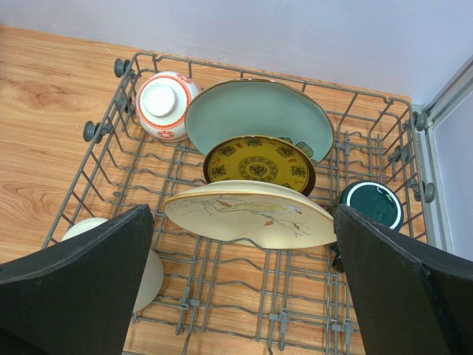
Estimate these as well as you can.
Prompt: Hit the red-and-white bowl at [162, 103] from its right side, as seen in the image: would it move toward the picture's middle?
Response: No.

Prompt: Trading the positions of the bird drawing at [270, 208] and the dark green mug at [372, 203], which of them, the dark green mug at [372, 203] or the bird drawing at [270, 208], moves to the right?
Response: The bird drawing.

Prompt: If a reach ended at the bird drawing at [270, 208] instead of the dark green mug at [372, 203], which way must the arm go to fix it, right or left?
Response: Right.

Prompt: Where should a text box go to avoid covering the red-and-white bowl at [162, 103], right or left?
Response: Right.

